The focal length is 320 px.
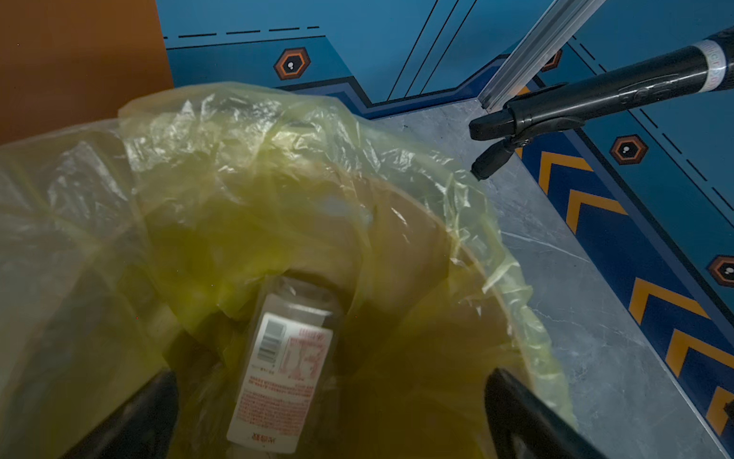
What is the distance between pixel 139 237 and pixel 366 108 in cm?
45.3

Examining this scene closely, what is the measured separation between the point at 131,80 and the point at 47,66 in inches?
2.43

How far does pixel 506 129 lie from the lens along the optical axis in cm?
30.5

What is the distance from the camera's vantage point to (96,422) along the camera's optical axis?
0.386ft

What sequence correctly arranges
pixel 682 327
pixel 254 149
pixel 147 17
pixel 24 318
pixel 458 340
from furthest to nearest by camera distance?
pixel 682 327, pixel 147 17, pixel 458 340, pixel 254 149, pixel 24 318

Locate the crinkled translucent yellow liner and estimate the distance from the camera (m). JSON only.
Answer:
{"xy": [36, 248], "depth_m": 0.091}

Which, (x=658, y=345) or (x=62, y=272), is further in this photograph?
(x=658, y=345)

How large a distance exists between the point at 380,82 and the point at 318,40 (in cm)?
15.0

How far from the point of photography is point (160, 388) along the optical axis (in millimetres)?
83

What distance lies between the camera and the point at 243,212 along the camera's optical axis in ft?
0.507

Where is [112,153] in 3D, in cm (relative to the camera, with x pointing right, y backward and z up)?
(-9.3, -10.6, 2.6)

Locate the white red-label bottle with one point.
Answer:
(278, 381)

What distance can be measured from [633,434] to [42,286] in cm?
62.0

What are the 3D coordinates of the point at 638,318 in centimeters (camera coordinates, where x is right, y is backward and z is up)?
(45.7, -61.0, -13.8)

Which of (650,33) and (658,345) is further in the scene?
(658,345)

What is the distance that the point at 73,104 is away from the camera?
27.1 centimetres

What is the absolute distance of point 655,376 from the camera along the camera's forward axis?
51.9 cm

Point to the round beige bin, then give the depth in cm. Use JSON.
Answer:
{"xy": [411, 248], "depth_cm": 17.4}

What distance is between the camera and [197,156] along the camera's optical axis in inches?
4.89

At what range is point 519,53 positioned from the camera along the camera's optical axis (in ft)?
1.947
